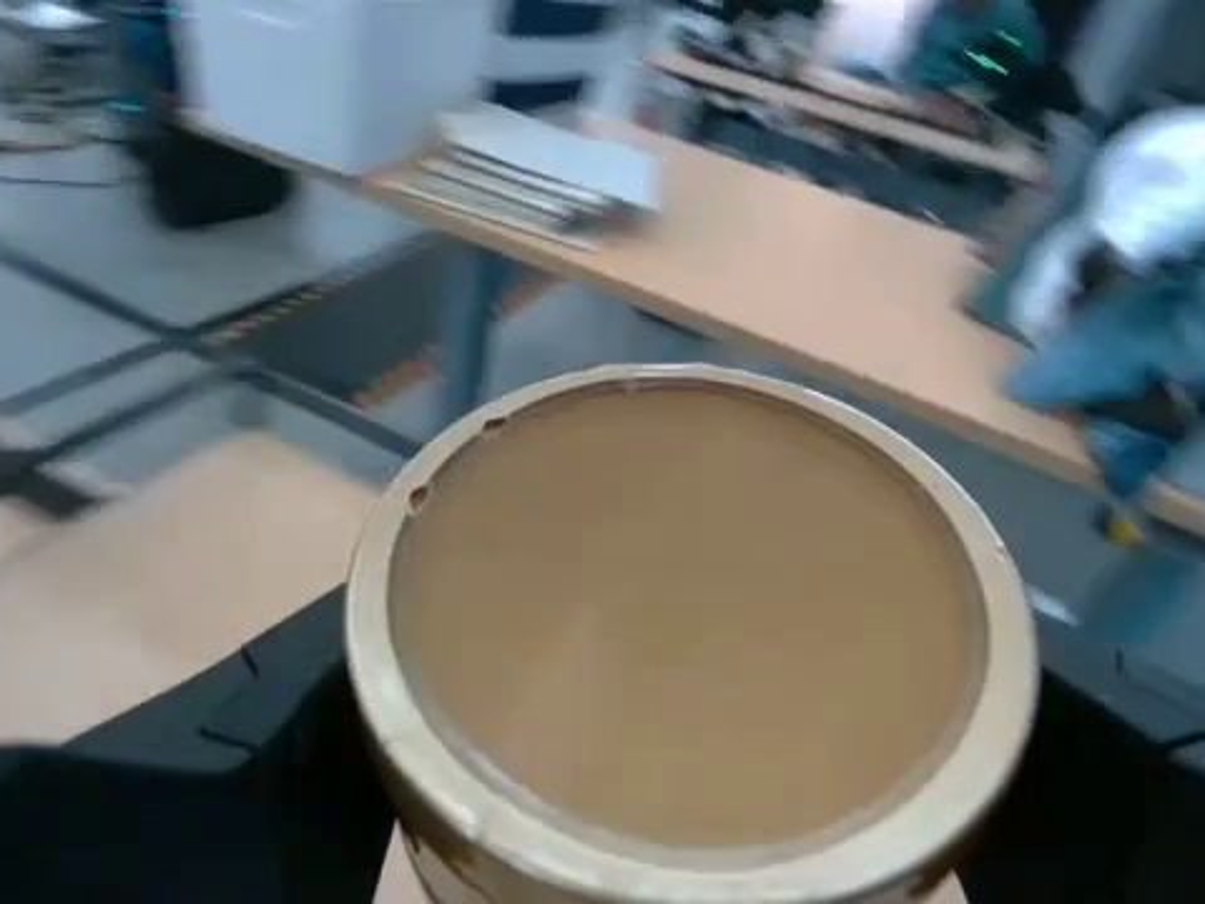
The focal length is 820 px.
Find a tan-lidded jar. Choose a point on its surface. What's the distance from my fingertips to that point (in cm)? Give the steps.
Where the fingertips would meet: pixel (658, 584), depth ≈ 10.9 cm
Tan-lidded jar: pixel (689, 626), depth ≈ 8.2 cm
Forward = object depth − fingertip depth = 8.2 − 10.9 = -2.7 cm
Right of the fingertips ≈ 0.1 cm
Down from the fingertips ≈ 0.0 cm
Total distance = √(forward² + right² + down²) = √((-2.7)² + 0.1² + 0.0²) = 2.7 cm
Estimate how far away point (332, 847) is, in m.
0.07
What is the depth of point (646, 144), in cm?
150.8
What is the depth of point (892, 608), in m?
0.08
